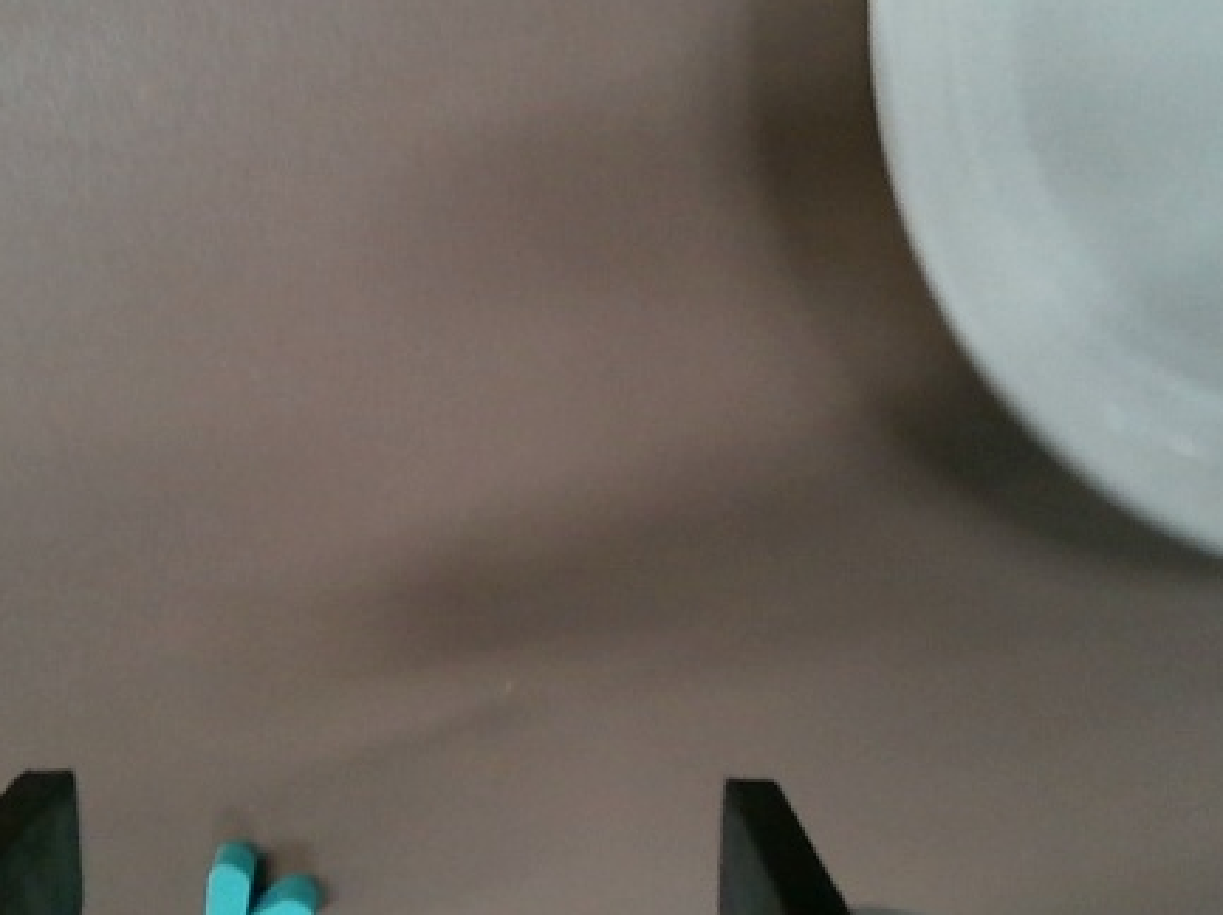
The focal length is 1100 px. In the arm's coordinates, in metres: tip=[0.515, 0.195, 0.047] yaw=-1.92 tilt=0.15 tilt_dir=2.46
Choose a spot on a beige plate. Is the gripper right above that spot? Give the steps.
Beige plate: pixel (1153, 151)
Going straight down, the gripper lands at: (436, 641)
Offset right in the image ≈ 0.121 m
Offset up in the image ≈ 0.093 m
Image right, in the arm's axes = (cos(yaw), sin(yaw)) = (cos(-1.92), sin(-1.92)) = (-0.342, -0.940)
Image up, in the arm's axes = (-sin(yaw), cos(yaw)) = (0.940, -0.342)
Move = offset right · image right + offset up · image up = 0.121 · (-0.342, -0.940) + 0.093 · (0.940, -0.342) = (0.046, -0.146) m
New position = tip + move = (0.515, 0.195) + (0.046, -0.146) = (0.561, 0.049) m
Distance to move = √(0.046² + (-0.146)²) = 0.153 m
Lined up (within 0.02 m)? 0.153 ≥ 0.02, so no
